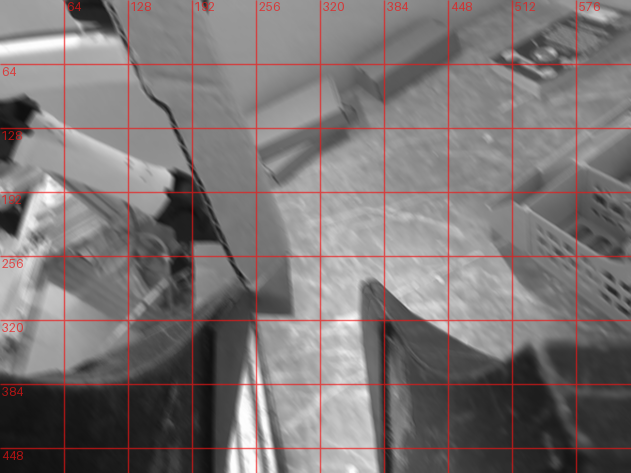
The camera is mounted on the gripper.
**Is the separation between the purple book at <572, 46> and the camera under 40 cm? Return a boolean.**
False

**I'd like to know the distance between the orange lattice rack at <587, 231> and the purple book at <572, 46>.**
Roughly 35.7 cm

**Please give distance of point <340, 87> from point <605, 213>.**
Roughly 60.3 cm

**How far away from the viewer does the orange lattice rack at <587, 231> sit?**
Roughly 48.6 cm

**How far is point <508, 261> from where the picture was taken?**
Roughly 50.9 cm

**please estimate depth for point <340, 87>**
Roughly 91.0 cm

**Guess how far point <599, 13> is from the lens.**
Roughly 67.9 cm

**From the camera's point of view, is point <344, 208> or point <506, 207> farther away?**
Point <344, 208>

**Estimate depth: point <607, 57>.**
Roughly 63.5 cm

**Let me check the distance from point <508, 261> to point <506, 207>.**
Roughly 7.6 cm

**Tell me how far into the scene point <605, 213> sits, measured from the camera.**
Roughly 46.2 cm

